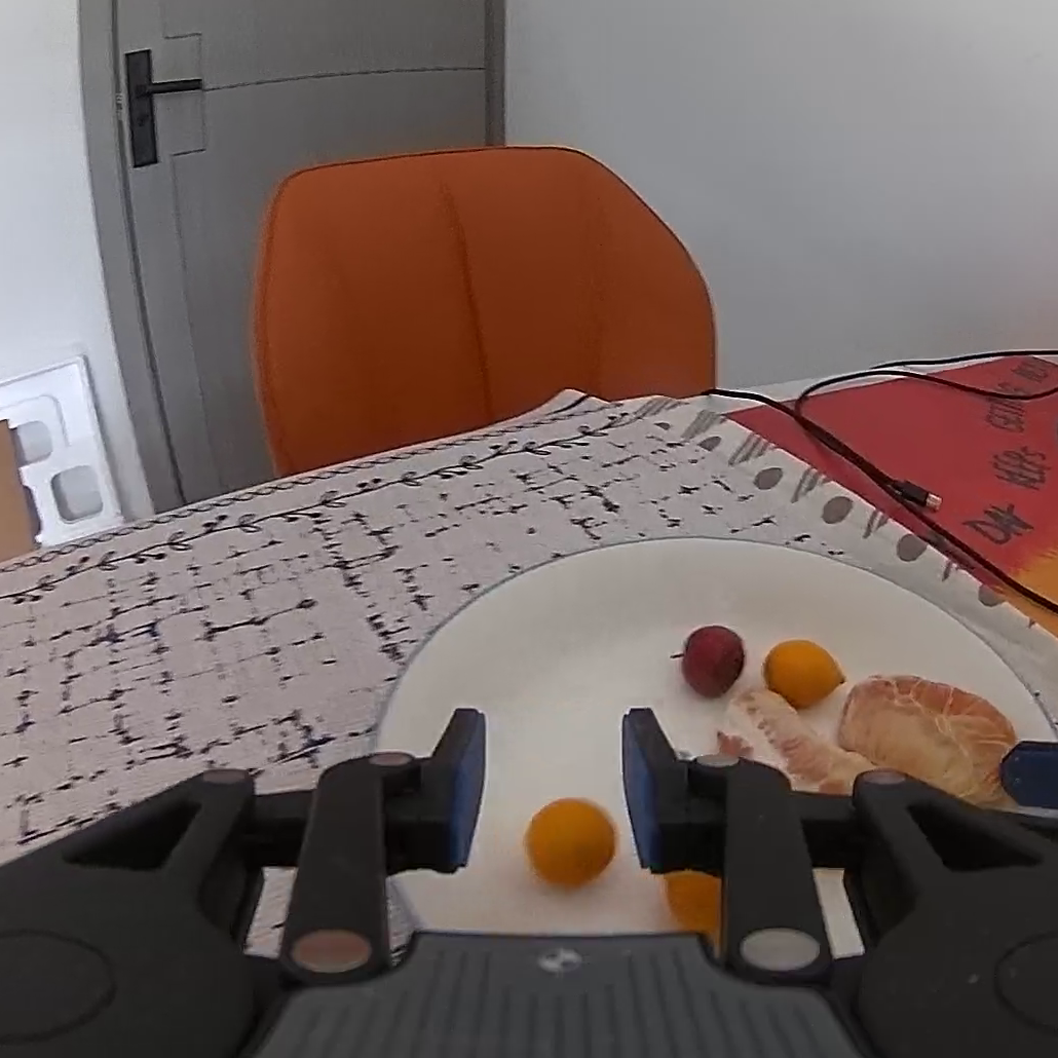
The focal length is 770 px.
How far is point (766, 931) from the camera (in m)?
0.06
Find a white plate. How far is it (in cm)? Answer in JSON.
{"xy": [578, 641], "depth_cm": 26.7}
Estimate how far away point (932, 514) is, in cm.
39.8
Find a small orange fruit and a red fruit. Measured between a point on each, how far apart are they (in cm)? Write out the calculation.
Small orange fruit: at (567, 836), depth ≈ 19.3 cm
Red fruit: at (710, 659), depth ≈ 25.7 cm
Gap in the image plane ≈ 6.2 cm
Depth gap = 25.7 - 19.3 = 6.4 cm
Total distance = √(gap in the image plane² + depth gap²) = √(6.2² + 6.4²) = 8.9 cm
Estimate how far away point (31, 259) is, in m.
1.15
